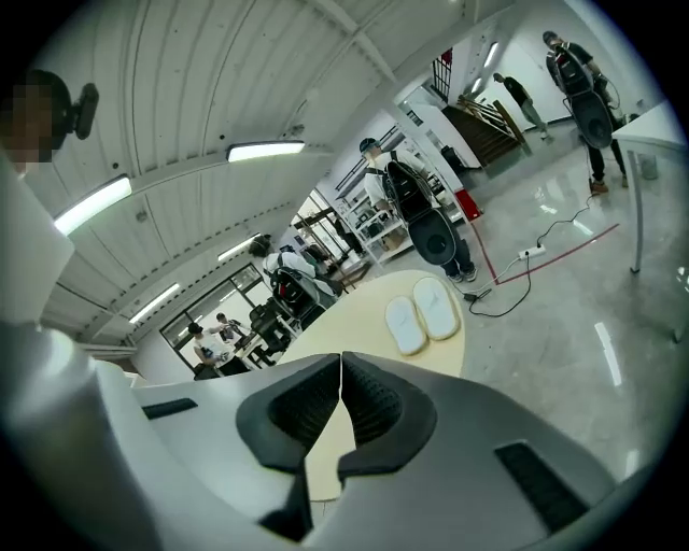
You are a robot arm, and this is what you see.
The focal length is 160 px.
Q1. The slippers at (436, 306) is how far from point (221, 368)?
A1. 308.3 centimeters

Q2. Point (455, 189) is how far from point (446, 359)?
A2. 312.5 centimeters

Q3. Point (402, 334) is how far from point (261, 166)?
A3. 327.1 centimeters

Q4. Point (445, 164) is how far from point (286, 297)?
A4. 329.3 centimeters

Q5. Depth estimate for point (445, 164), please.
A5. 228.3 centimeters

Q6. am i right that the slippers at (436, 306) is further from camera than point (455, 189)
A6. no

